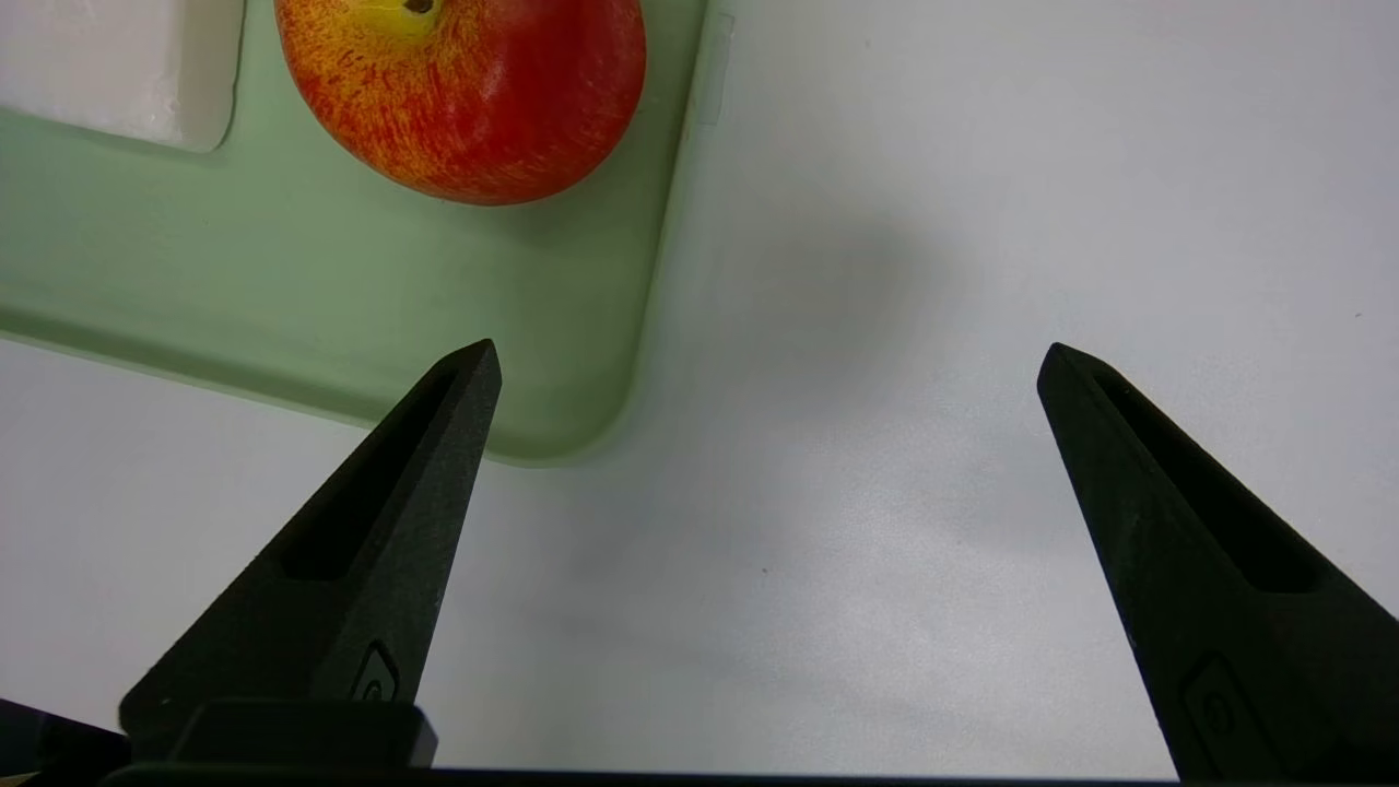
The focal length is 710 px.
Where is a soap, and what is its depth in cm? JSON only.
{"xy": [118, 67], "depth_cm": 19.7}
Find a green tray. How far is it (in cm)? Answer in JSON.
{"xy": [240, 269], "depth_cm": 22.9}
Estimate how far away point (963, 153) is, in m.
0.200
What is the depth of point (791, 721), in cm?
22.8
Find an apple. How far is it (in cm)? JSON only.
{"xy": [473, 94], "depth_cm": 14.4}
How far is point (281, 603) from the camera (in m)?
0.069
